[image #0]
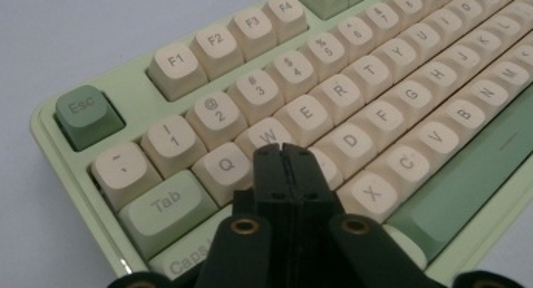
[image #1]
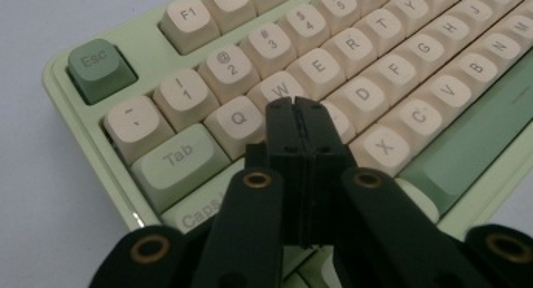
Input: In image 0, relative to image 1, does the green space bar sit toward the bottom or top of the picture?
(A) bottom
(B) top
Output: A
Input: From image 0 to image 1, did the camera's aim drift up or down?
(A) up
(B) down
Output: B
